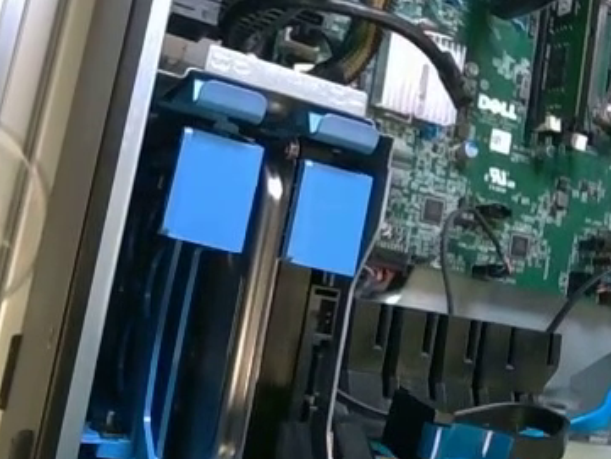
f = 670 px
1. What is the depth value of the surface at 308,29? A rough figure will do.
30cm
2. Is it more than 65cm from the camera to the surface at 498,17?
No
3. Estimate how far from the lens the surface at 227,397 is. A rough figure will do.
17cm
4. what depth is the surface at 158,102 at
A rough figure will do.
16cm
